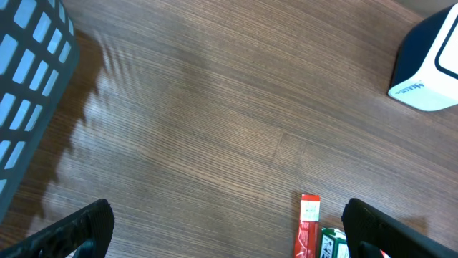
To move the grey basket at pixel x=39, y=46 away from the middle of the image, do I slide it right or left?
left

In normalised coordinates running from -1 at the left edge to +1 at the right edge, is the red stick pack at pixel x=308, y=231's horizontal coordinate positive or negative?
positive

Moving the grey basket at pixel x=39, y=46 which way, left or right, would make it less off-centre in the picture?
right

